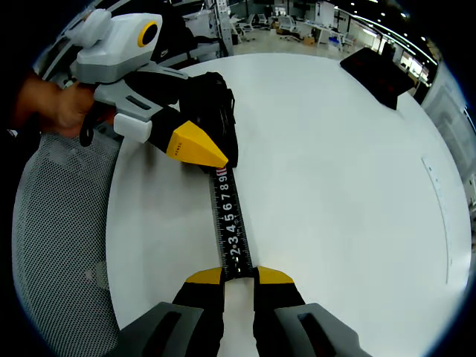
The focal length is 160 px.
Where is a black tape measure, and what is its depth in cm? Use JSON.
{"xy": [236, 265], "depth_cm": 10.4}
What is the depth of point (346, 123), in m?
0.186
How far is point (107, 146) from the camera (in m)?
0.199
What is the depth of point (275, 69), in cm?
26.4
